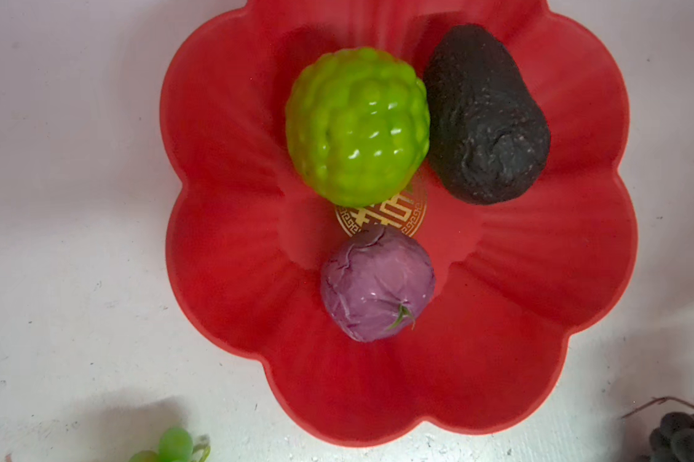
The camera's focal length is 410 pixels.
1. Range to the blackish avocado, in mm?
The blackish avocado sits about 211 millimeters away.
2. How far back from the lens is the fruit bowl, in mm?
I'd say 252 millimeters.
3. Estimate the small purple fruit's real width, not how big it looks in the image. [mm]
It's about 58 millimeters across.
